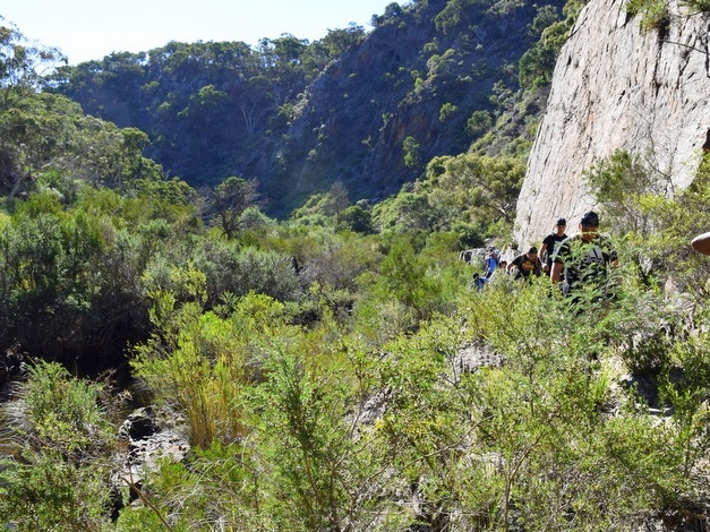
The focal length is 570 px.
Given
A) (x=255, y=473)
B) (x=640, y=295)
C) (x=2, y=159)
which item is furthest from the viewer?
(x=2, y=159)

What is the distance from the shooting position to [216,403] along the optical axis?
633 centimetres

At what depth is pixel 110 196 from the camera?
22.0 m

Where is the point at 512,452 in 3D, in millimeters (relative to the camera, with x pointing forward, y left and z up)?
(2630, -727, -860)

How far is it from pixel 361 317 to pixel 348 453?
8.45m

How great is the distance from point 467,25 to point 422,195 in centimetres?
4277

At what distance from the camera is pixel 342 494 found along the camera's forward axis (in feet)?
8.28

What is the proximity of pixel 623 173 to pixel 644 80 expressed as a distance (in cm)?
385

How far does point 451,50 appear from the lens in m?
74.1

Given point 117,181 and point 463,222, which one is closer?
point 463,222

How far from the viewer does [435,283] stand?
11917mm

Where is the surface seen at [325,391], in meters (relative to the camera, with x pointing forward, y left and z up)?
(2.57, 0.13, -0.56)

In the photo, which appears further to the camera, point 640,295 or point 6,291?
point 6,291

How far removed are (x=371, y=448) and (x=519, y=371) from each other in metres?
0.82

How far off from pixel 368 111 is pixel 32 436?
260ft

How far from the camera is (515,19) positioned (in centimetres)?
7285

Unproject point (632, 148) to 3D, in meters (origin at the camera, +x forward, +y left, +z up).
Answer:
(9.28, -4.52, 1.91)

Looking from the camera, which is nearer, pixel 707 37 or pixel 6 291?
pixel 707 37

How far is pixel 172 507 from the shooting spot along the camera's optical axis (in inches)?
141

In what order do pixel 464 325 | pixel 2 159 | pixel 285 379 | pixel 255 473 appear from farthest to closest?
1. pixel 2 159
2. pixel 464 325
3. pixel 255 473
4. pixel 285 379

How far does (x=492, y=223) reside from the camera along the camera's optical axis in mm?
29295

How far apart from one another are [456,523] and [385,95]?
264 ft

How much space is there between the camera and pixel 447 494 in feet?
9.17
